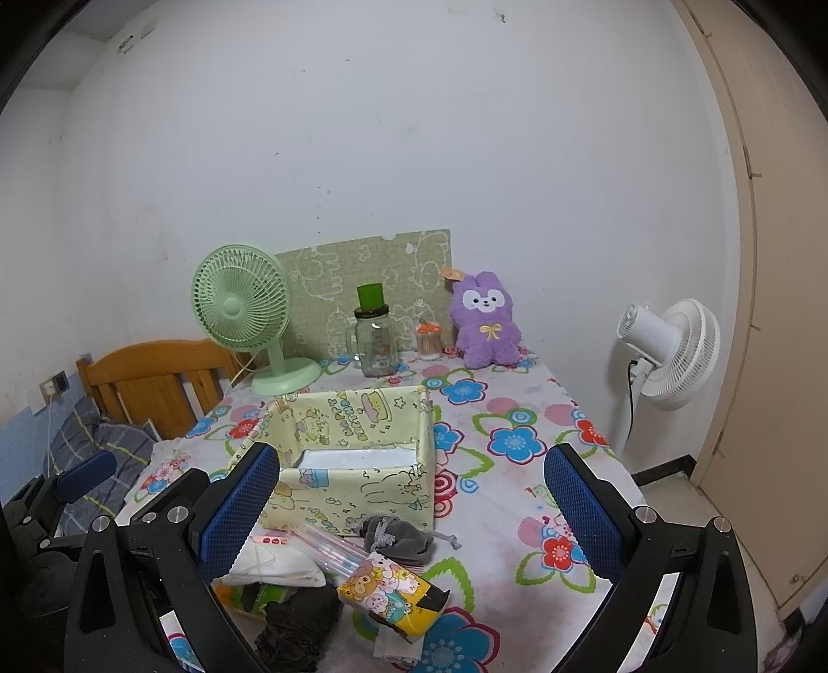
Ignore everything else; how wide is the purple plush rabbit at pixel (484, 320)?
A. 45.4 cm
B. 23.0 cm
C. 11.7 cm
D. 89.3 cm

C

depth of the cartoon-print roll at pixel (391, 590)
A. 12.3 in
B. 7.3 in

B

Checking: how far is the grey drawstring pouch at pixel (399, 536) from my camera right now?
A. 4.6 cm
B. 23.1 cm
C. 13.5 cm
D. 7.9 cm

B

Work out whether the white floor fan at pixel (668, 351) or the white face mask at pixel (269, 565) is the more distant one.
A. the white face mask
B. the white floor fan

B

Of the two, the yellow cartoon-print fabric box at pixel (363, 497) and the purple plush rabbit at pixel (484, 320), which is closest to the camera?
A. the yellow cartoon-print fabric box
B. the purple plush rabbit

A

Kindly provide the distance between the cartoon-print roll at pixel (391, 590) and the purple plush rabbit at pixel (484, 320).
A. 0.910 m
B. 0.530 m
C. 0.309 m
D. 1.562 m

B

